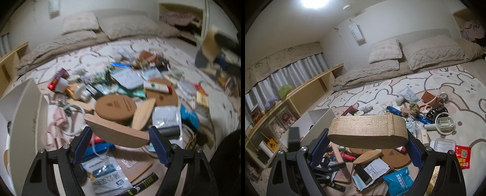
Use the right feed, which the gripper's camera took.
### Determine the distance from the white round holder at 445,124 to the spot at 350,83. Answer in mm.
roughly 948 millimeters

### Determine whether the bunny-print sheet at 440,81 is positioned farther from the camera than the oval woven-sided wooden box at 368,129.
yes

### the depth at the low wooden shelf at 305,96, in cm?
Its depth is about 101.3 centimeters.

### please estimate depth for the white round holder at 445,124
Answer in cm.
20.9 centimeters, roughly.

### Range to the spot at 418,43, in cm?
Looks like 72.6 centimeters.

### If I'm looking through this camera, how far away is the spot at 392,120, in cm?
8.2 centimeters from the camera.

